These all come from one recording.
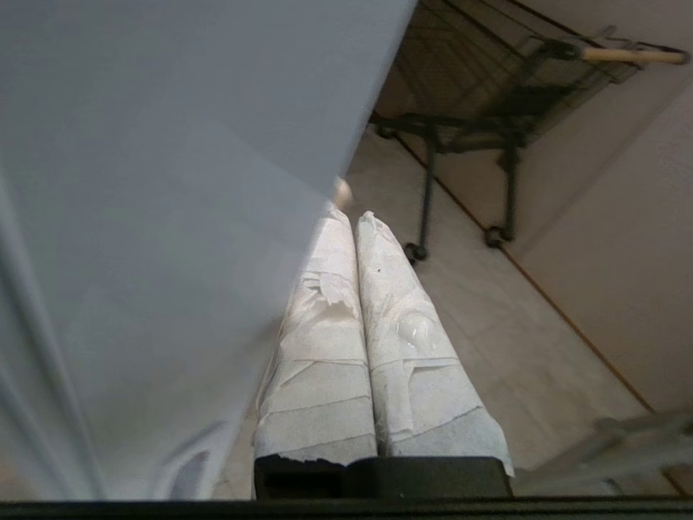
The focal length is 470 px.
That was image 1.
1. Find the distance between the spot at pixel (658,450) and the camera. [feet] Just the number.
3.7
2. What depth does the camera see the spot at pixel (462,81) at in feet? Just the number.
5.0
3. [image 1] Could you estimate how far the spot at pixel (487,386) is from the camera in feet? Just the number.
5.4
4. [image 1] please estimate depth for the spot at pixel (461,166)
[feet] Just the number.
6.8
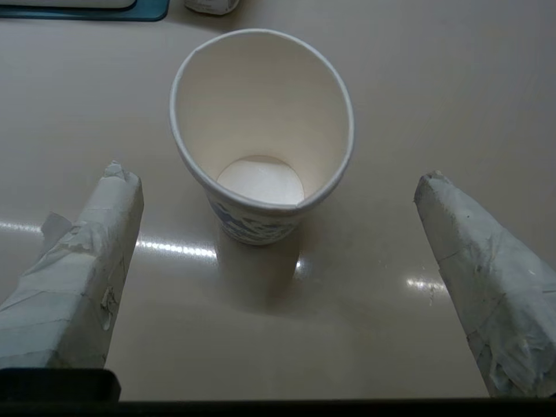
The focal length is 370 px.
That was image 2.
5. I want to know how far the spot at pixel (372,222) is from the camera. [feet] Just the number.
0.7
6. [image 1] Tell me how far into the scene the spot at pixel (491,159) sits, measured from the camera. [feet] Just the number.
6.4
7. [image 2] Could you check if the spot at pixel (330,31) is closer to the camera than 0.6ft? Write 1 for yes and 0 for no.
0
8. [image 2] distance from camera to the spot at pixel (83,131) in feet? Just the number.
0.8
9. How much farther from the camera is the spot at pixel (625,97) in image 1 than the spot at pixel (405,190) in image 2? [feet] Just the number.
4.2
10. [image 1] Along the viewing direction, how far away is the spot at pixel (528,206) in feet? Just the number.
6.2
